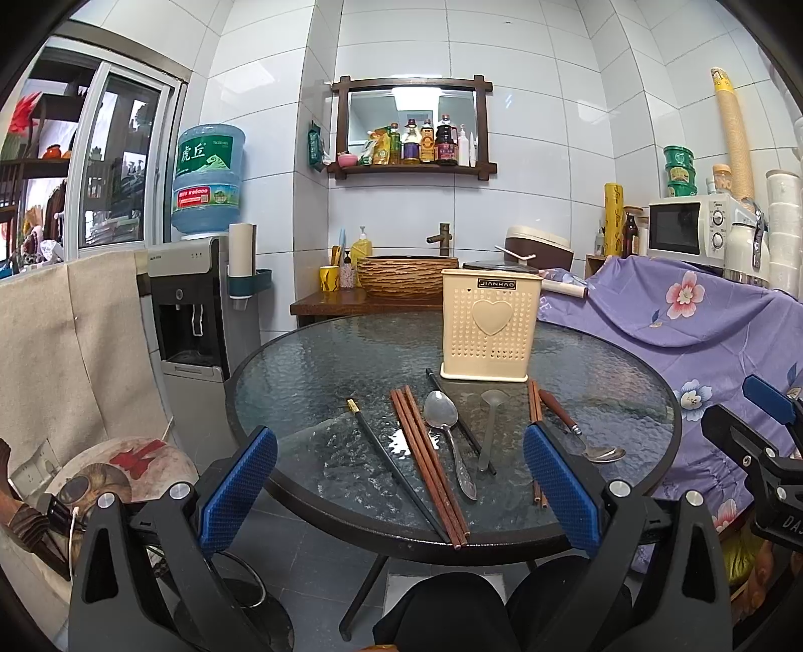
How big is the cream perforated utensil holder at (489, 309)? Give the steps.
Physical span ~ 13.0 cm
Edge pixels: (443, 323), (534, 328)
Span in the image = sqrt((534 - 443)**2 + (328 - 323)**2) = 91 px
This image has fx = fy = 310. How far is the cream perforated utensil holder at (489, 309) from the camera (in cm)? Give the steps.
Depth = focal length * physical span / span in the image = 310 * 13.0 / 91 = 44.3 cm
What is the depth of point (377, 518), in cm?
20.2
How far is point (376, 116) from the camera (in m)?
1.207
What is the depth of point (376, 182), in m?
1.303
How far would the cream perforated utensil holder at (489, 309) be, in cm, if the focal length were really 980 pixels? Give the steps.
Depth = focal length * physical span / span in the image = 980 * 13.0 / 91 = 140.0 cm
